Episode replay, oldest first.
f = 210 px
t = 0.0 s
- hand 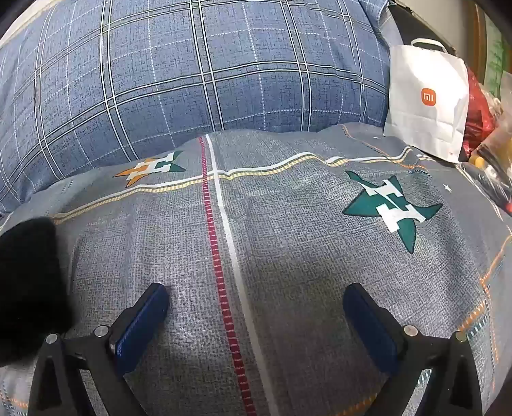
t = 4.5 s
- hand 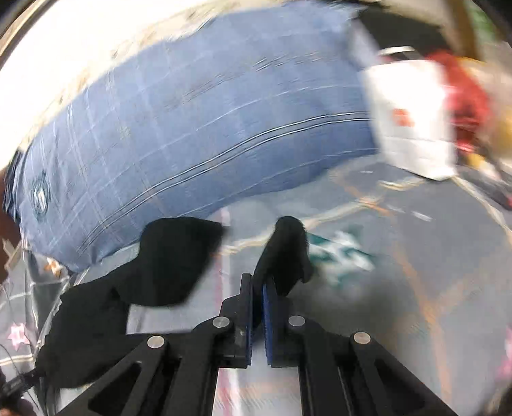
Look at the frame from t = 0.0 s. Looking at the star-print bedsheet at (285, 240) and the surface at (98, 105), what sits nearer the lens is the star-print bedsheet at (285, 240).
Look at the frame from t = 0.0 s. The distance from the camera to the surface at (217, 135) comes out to 270 millimeters.
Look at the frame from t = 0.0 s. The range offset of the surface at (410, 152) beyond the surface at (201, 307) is 110 millimeters.
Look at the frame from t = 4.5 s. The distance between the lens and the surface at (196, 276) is 282 millimeters.
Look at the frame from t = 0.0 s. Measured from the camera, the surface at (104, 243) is 134 millimeters away.
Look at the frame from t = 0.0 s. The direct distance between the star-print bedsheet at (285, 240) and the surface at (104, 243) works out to 139 millimeters.
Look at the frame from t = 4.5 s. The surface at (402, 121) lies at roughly 282 millimeters from the camera.
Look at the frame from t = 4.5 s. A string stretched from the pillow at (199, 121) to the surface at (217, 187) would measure 146 millimeters.
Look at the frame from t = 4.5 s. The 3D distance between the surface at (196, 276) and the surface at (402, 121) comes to 428 millimeters.
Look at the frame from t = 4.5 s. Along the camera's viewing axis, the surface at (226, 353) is 63 millimeters out.
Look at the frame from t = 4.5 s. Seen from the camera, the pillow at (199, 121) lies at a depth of 399 millimeters.
